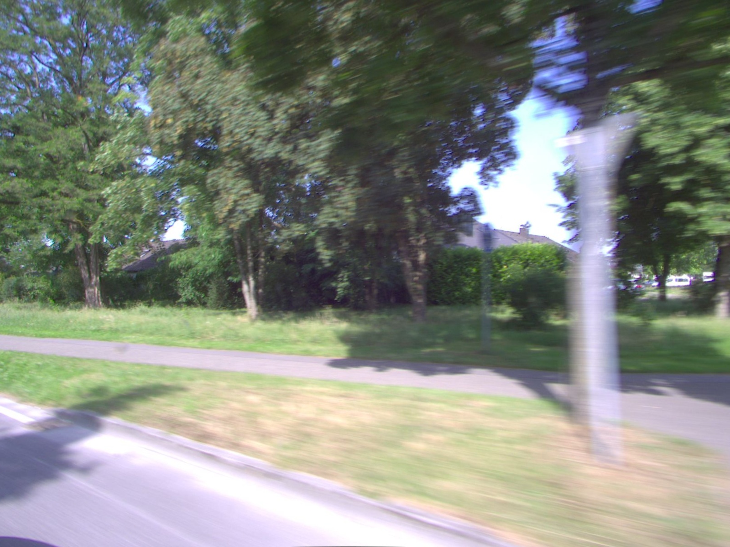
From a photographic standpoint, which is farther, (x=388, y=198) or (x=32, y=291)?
(x=32, y=291)

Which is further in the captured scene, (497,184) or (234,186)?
(497,184)

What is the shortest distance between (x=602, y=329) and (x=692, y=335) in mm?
7975

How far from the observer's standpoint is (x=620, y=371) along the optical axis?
770 cm

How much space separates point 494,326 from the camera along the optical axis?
13986 mm

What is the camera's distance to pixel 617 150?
11.2 feet

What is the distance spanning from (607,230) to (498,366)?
4621 mm

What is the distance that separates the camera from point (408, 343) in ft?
33.7

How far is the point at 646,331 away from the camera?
10.4 meters

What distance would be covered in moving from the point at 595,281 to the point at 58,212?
75.4 feet

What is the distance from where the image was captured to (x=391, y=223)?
875cm

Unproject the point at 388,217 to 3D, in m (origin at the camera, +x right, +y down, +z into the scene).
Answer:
(0.44, -1.03, 8.65)

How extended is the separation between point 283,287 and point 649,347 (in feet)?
53.5

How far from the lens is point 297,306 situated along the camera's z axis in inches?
923

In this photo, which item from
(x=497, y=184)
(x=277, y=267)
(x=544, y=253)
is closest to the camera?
(x=497, y=184)

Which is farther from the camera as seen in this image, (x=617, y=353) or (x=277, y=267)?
(x=277, y=267)

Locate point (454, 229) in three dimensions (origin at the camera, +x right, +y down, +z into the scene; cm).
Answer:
(182, -87, 930)

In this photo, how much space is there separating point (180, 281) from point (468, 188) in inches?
784

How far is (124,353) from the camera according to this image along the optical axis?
10025 millimetres

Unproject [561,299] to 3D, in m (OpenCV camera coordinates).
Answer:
(5.17, 0.65, 12.01)

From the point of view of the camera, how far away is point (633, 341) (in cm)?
936

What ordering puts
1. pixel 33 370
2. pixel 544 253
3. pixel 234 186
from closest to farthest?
pixel 33 370, pixel 234 186, pixel 544 253

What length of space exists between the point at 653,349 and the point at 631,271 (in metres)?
6.18
